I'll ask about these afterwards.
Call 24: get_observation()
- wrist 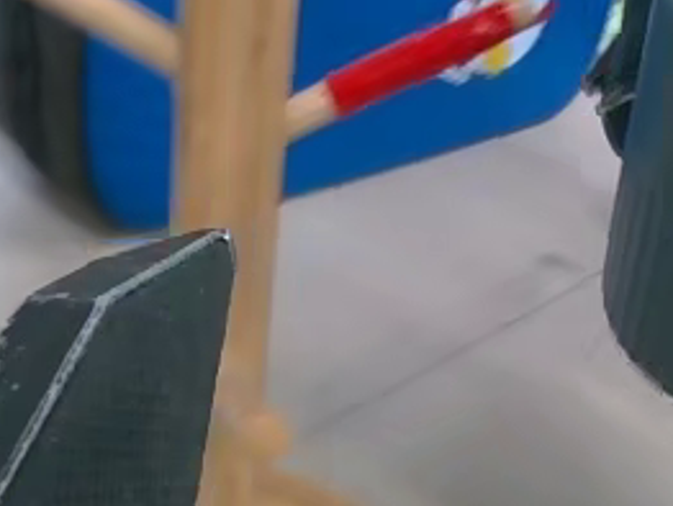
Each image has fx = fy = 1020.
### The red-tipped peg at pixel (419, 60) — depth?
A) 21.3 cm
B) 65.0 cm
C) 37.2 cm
A)

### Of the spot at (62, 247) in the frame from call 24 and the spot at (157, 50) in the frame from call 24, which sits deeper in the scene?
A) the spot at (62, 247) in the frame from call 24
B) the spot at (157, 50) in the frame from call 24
A)

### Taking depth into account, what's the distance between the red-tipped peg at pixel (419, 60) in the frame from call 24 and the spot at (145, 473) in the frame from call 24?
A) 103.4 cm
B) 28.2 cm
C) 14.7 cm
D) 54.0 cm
C)

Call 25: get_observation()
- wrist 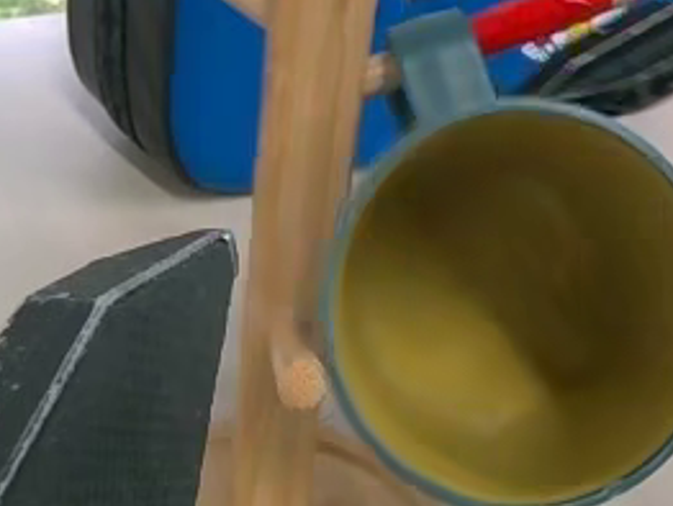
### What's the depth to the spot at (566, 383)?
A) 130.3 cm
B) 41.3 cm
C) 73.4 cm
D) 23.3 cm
D)

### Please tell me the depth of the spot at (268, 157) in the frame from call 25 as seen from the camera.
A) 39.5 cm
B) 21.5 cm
B)

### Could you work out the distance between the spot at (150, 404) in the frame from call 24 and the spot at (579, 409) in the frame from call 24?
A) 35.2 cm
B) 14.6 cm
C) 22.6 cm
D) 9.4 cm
A)

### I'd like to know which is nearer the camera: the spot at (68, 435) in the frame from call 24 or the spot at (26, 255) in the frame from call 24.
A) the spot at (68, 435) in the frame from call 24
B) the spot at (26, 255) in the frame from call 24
A)

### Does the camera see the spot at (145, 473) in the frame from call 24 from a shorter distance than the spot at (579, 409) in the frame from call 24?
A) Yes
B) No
A)

